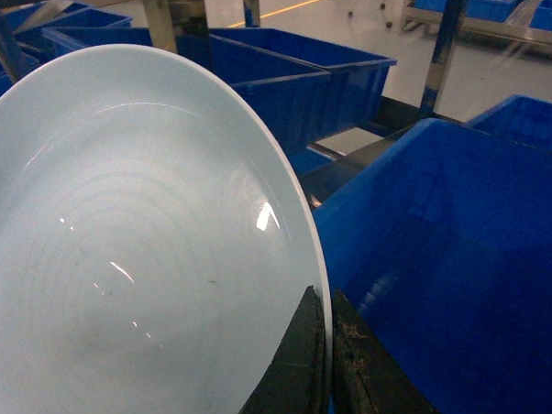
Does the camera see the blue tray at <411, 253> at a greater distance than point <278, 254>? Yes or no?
yes
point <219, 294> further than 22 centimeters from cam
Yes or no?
no
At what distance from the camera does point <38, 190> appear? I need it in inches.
5.7
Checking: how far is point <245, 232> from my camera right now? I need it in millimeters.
114
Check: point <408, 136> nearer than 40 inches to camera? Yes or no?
yes
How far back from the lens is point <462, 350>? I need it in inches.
15.4
